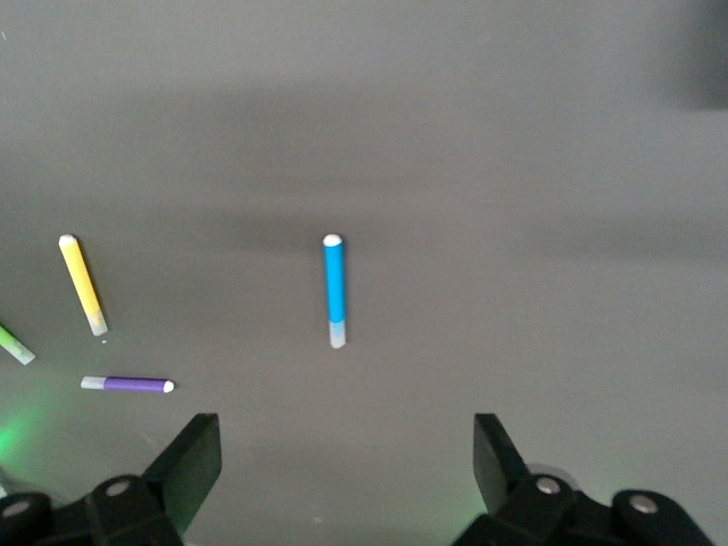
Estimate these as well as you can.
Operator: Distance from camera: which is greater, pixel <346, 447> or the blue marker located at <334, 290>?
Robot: Pixel <346, 447>.
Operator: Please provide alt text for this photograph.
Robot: Several colourful marker-like sticks lie scattered on a plain grey surface in front of a pair of dark gripper fingers.
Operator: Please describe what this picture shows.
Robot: The picture shows a grey surface viewed from above, with slender coloured sticks resting on it and two black gripper fingers visible along the lower edge.
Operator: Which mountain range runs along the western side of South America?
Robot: The Andes
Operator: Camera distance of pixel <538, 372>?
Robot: Around 46cm.
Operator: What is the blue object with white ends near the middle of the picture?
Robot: It appears to be a blue marker with white ends.
